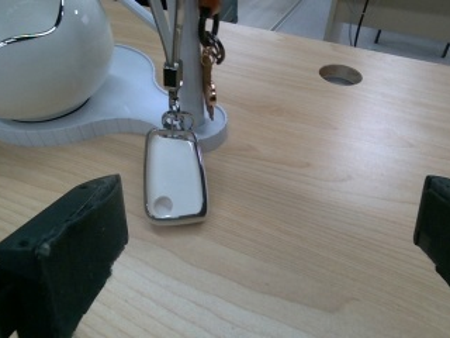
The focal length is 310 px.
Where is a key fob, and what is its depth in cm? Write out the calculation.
Pixel: (175, 168)
Edge pixels: (175, 130), (175, 224)
Span in the image = 224 - 130 = 94 px
Real span: about 6.6 cm
Distance from the camera = focal length * real span / span in the image = 310 * 6.6 / 94 = 21.8 cm
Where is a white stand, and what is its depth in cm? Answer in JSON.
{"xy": [124, 109], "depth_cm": 26.8}
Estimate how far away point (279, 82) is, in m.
0.336
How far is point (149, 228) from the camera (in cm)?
19.9
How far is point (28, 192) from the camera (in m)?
0.216
